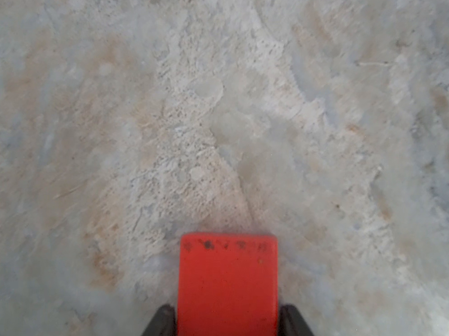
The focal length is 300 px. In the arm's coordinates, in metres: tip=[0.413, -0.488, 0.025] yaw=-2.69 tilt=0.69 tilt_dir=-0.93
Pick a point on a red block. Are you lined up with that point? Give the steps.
Red block: pixel (227, 279)
Where the gripper would land if lowered straight down: (228, 316)
Error right in the picture ≈ 0.001 m
Error up in the picture ≈ 0.012 m
Picture right, in the arm's axes = (cos(yaw), sin(yaw)) = (cos(-2.69), sin(-2.69)) = (-0.900, -0.436)
Picture up, in the arm's axes = (-sin(yaw), cos(yaw)) = (0.436, -0.900)
Move = error right × picture right + error up × picture up = 0.001 × (-0.900, -0.436) + 0.012 × (0.436, -0.900) = (0.004, -0.011) m
Goal = tip + move = (0.413, -0.488) + (0.004, -0.011) = (0.417, -0.499) m
Distance to move = √(0.004² + (-0.011)²) = 0.012 m
Lined up (within 0.02 m)? 0.012 < 0.02, so yes
